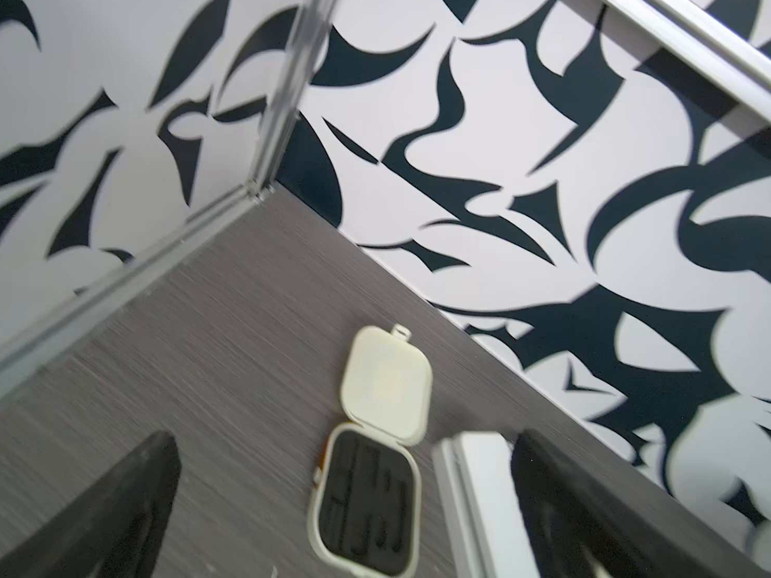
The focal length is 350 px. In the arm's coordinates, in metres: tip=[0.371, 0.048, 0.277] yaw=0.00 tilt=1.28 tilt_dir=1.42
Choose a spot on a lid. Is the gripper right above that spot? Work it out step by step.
Lid: pixel (389, 374)
Where the gripper would land: (180, 559)
Offset right in the image ≈ 0.181 m
Offset up in the image ≈ 0.162 m
Image right, in the arm's axes = (cos(yaw), sin(yaw)) = (cos(0.00), sin(0.00)) = (1.000, 0.000)
Image up, in the arm's axes = (-sin(yaw), cos(yaw)) = (0.000, 1.000)
Move = offset right · image right + offset up · image up = 0.181 · (1.000, 0.000) + 0.162 · (0.000, 1.000) = (0.181, 0.162) m
Target = tip + move = (0.371, 0.048) + (0.181, 0.162) = (0.552, 0.210) m
Length of the move = √(0.181² + 0.162²) = 0.243 m
Lined up (within 0.02 m)? 0.243 ≥ 0.02, so no
